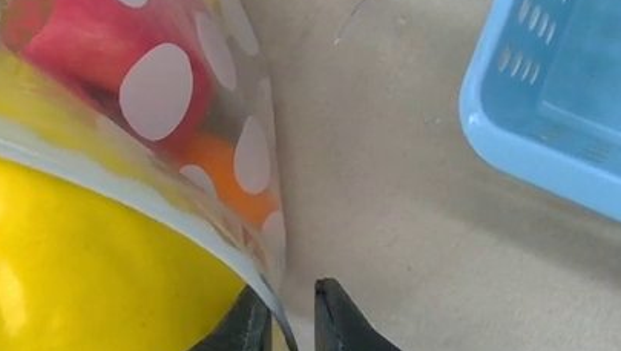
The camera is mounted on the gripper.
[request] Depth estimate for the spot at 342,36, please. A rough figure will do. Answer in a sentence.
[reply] The distance between the lens and the spot at 342,36 is 29 cm.
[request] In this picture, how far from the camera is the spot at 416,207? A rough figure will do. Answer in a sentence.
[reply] From the lens, the spot at 416,207 is about 28 cm away.
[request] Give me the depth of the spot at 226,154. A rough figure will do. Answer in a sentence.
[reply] The spot at 226,154 has a depth from the camera of 23 cm.
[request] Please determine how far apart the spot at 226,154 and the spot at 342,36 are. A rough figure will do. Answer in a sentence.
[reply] The spot at 226,154 and the spot at 342,36 are 9 cm apart.
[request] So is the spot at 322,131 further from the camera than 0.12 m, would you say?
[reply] Yes.
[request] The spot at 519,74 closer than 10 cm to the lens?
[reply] No.
